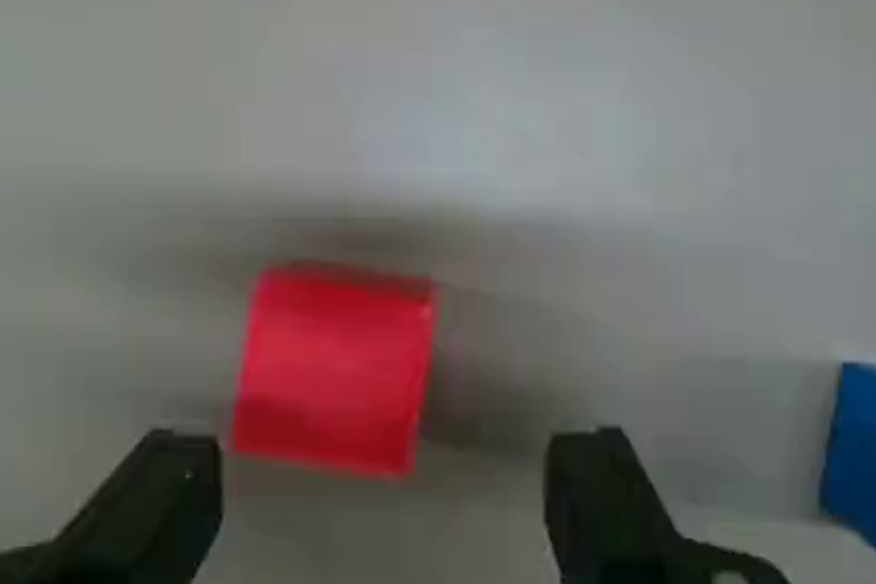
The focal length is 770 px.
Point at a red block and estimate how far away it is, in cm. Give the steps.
Position in the image: (337, 357)
Endpoints: (244, 352), (423, 381)
Apparent span = sqrt((423 - 244)^2 + (381 - 352)^2) = 181 px
Actual span ≈ 4.9 cm
Distance from the camera = focal length * actual span / apparent span = 770 * 4.9 / 181 = 20.8 cm
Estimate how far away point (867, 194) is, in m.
0.249
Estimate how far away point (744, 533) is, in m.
0.251
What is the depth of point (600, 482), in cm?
11.8
